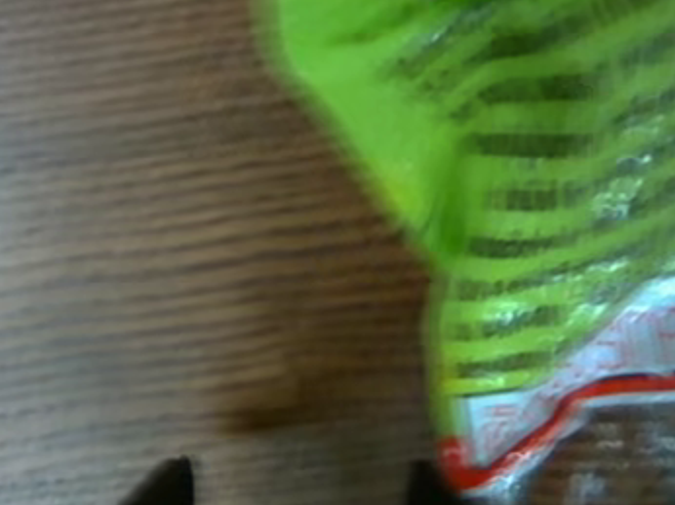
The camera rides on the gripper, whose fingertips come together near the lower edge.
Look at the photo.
[request] camera to the green snack packet near x=623, y=287 distance pls
[reply] 7 centimeters
[request] How far to the left or right of where the gripper is pointing is the green snack packet near x=623, y=287?
[reply] right: 4 centimeters
